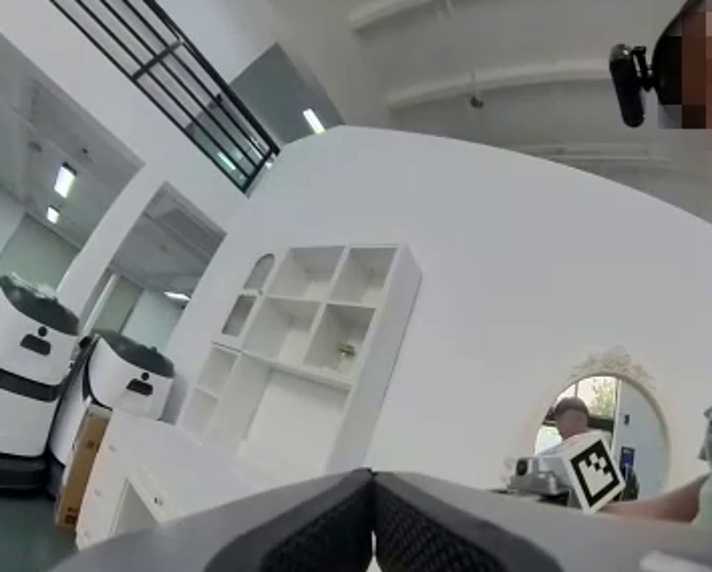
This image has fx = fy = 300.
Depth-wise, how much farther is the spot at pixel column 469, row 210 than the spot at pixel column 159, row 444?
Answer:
57 cm
